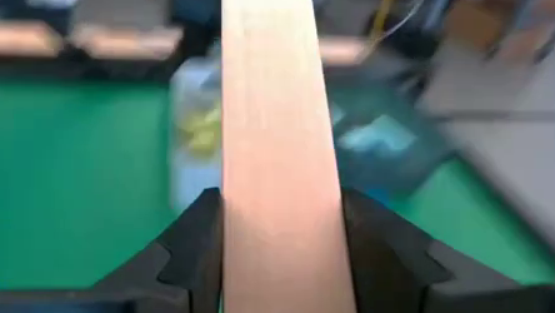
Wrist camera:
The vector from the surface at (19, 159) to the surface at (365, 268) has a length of 0.47 meters.
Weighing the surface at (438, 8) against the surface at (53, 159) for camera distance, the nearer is the surface at (53, 159).
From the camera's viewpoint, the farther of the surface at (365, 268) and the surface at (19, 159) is the surface at (19, 159).
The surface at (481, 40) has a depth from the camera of 3.44 meters.
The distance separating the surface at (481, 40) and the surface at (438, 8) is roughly 0.62 meters.
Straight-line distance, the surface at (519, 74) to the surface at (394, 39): 0.98 meters.
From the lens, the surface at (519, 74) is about 3.18 meters away.
